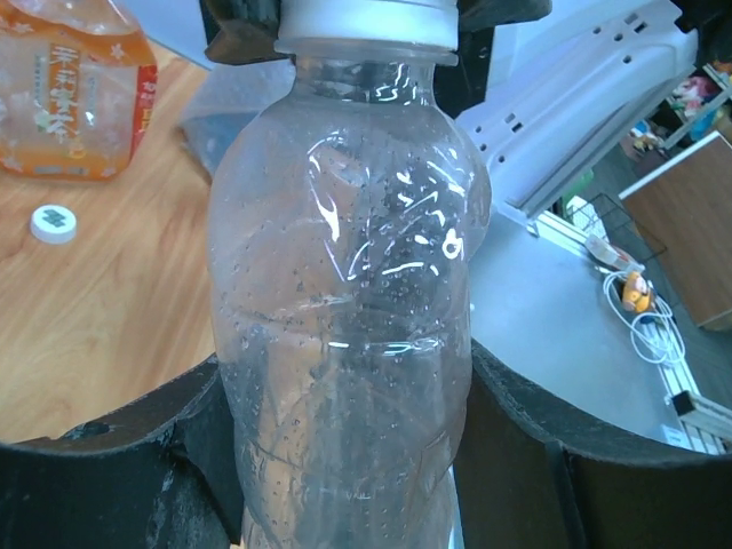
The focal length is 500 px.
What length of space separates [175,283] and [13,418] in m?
0.149

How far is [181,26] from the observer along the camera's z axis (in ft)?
2.068

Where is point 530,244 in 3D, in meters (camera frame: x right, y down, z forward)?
(0.248, -0.046, 0.753)

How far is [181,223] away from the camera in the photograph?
446 millimetres

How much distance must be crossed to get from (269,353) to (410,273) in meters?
0.027

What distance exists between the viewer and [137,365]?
0.348 metres

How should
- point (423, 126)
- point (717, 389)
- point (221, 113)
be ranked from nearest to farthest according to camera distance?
point (423, 126), point (221, 113), point (717, 389)

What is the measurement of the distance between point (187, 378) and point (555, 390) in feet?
1.775

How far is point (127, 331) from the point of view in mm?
359

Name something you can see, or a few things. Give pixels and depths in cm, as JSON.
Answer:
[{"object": "bottle", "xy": [347, 230], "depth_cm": 7.9}, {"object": "loose white cap", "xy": [54, 223], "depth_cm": 37.2}]

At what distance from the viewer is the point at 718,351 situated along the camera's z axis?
2.898 m

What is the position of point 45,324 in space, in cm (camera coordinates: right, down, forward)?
(-22.0, 3.4, 33.3)

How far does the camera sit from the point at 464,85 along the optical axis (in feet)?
0.883

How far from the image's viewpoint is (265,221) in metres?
0.081

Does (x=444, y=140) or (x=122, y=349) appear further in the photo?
(x=122, y=349)

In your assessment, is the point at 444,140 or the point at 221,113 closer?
the point at 444,140

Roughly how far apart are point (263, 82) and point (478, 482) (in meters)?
0.421

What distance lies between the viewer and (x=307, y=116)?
3.25 inches
